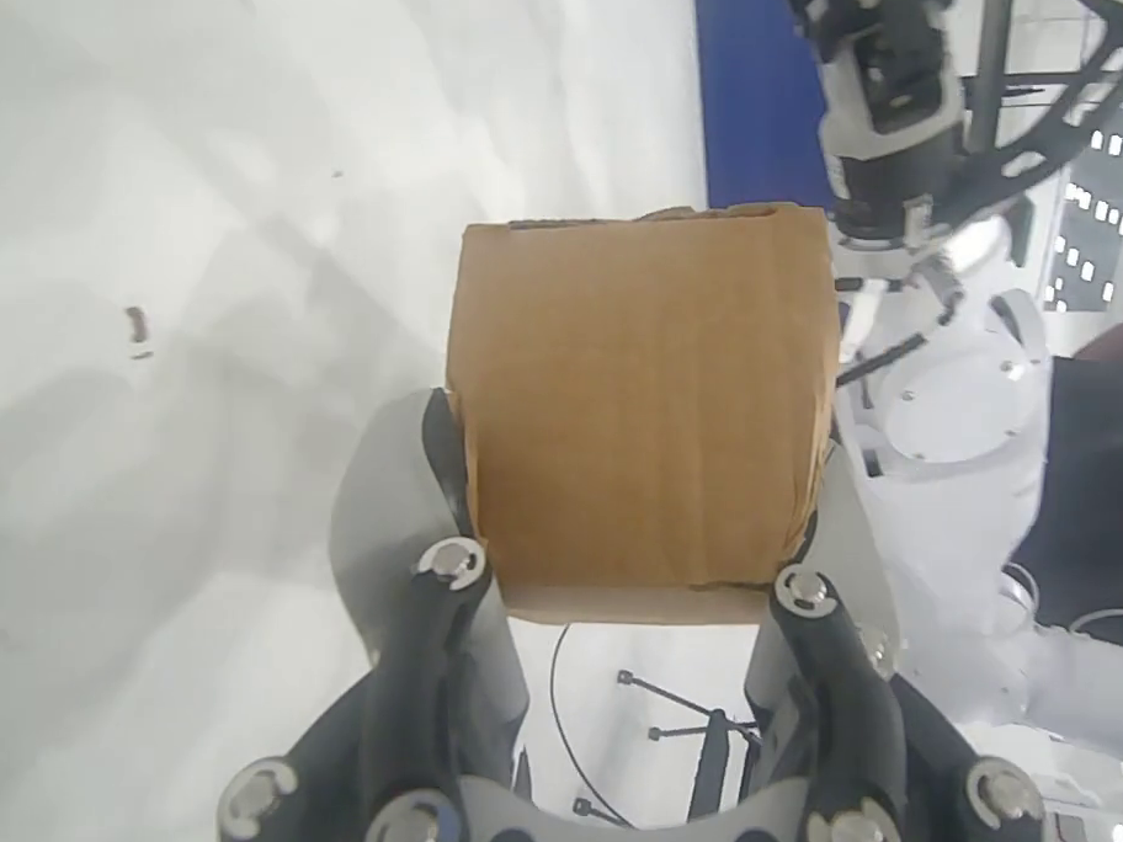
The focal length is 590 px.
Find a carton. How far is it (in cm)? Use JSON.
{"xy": [638, 419], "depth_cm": 11.3}
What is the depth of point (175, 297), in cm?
13.6
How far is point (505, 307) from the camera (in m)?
0.120
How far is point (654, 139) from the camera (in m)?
0.430
